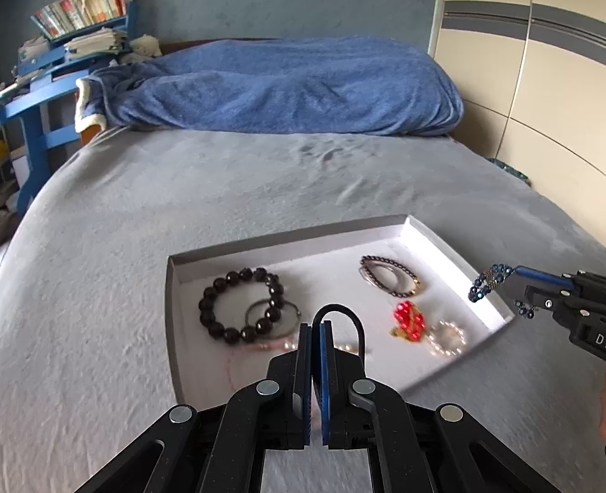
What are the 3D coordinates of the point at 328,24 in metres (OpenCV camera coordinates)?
(0.129, -1.342, 1.308)

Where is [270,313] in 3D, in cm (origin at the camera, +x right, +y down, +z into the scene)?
(-2.8, 5.7, 23.5)

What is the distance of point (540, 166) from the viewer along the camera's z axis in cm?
98.9

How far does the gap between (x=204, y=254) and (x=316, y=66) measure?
3.041 feet

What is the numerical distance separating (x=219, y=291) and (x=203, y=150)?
0.463m

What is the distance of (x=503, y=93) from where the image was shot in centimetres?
109.7

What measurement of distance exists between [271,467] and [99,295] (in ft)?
0.787

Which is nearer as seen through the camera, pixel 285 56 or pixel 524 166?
pixel 285 56

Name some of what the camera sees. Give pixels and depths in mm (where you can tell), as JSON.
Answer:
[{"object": "dark bead bracelet", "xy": [239, 304]}, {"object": "shallow white tray", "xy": [413, 236], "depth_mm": 341}, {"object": "pearl bracelet", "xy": [447, 339]}, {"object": "grey bed cover", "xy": [226, 181], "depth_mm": 468}, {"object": "black hair tie", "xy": [340, 316]}, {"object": "blue blanket", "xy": [281, 85], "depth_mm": 801}]

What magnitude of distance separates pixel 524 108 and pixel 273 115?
1.284 metres

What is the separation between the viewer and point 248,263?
28.9 cm

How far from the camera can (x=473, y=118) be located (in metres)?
1.362

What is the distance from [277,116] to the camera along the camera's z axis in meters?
0.820

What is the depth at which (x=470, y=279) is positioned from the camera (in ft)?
0.879

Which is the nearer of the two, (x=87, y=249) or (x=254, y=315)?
(x=254, y=315)

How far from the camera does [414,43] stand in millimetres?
1481

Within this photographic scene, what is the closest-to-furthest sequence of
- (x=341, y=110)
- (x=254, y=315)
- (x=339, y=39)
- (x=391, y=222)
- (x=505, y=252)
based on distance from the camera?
1. (x=254, y=315)
2. (x=391, y=222)
3. (x=505, y=252)
4. (x=341, y=110)
5. (x=339, y=39)

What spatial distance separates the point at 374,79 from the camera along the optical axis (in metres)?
0.865
